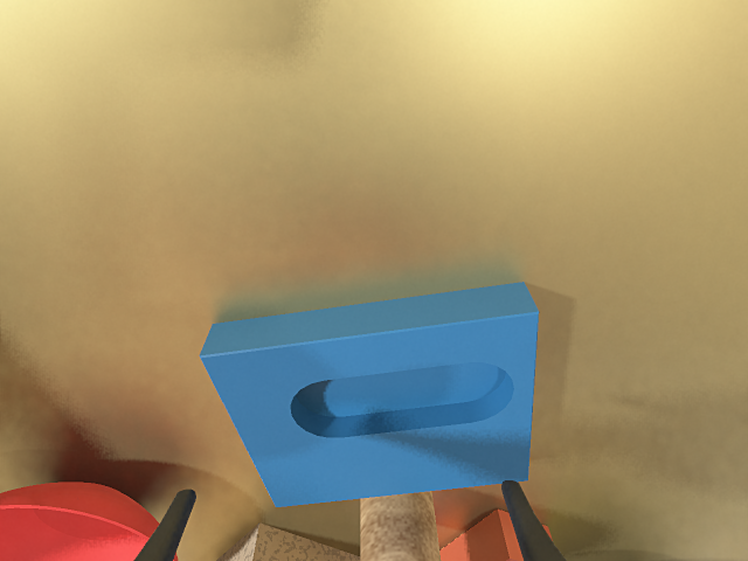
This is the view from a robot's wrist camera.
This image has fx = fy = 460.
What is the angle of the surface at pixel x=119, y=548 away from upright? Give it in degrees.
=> 56 deg.
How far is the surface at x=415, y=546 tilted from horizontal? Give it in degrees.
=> 90 deg.
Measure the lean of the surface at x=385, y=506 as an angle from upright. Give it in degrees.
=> 0 deg.
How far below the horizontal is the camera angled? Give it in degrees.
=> 56 deg.
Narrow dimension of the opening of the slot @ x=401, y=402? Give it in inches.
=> 1.1 inches.
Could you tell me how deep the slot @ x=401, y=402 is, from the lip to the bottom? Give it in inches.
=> 0.4 inches.
